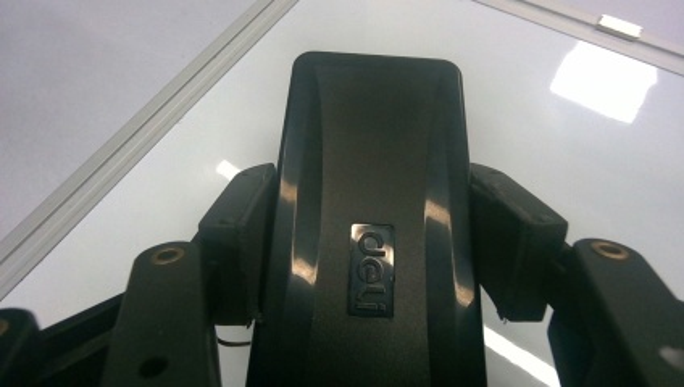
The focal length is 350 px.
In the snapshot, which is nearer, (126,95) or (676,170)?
(676,170)

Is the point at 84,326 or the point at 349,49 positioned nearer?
the point at 84,326

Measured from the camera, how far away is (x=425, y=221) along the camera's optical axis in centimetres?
7.9

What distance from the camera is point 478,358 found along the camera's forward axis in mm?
70

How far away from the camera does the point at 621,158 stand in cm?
14.3

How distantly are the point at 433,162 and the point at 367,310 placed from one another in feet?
0.121

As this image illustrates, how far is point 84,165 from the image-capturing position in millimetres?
152

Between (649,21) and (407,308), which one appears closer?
(407,308)

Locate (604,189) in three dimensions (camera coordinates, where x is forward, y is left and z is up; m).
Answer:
(0.138, -0.104, 0.001)

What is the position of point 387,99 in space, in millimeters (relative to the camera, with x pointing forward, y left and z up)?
(87, -12, 23)

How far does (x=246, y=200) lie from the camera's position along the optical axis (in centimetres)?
7.4

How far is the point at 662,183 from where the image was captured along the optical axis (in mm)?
137

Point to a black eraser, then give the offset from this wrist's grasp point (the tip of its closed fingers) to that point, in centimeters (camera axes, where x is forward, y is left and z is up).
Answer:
[371, 200], offset (-3.2, 0.2, 0.5)

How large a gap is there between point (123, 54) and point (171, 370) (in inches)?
7.51

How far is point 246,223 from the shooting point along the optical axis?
0.067 meters

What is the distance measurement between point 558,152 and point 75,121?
0.711 feet

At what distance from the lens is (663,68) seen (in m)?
0.159

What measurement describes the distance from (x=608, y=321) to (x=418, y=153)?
4.8 cm
